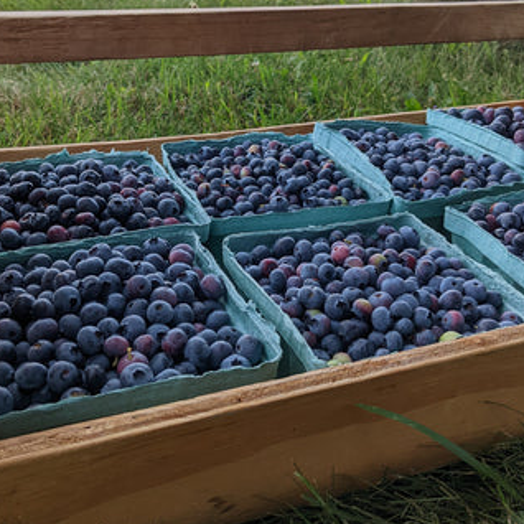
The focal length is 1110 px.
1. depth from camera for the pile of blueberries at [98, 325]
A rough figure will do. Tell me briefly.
I'd estimate 50 cm.
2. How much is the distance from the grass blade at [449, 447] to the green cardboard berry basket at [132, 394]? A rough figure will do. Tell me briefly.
Approximately 13 cm.
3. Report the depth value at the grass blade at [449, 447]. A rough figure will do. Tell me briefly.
The grass blade at [449, 447] sits about 47 cm away.
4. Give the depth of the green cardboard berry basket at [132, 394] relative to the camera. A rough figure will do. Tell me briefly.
Close to 45 cm.
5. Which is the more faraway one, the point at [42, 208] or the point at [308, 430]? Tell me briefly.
It would be the point at [42, 208].
